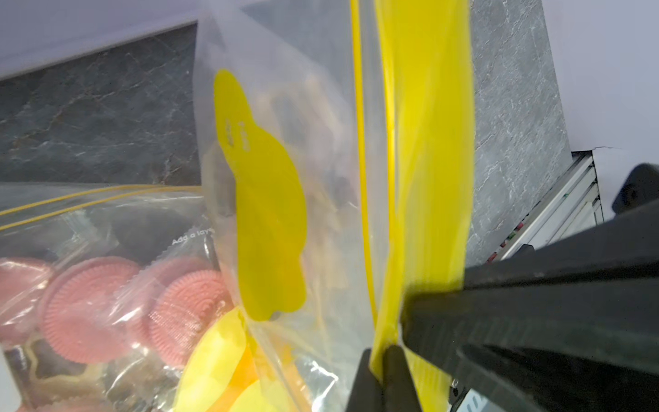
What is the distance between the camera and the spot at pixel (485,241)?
About 33.0 cm from the camera.
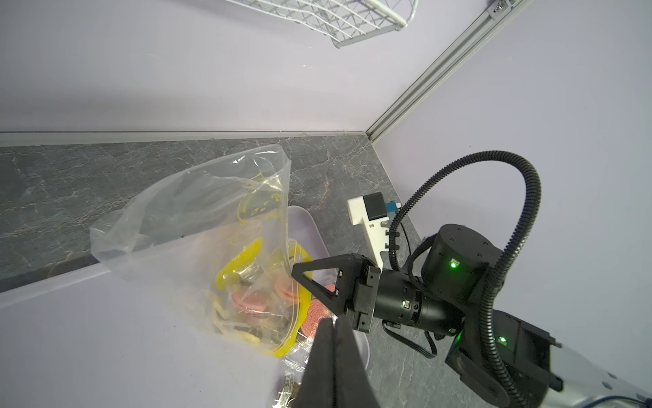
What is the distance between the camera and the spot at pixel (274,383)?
About 28.4 cm from the camera.
